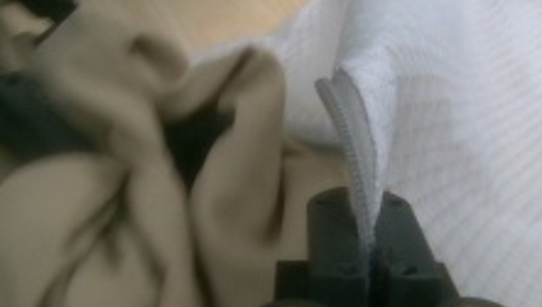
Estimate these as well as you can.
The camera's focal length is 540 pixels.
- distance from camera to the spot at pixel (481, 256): 23 cm
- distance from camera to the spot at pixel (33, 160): 18 cm
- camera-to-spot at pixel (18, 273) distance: 16 cm
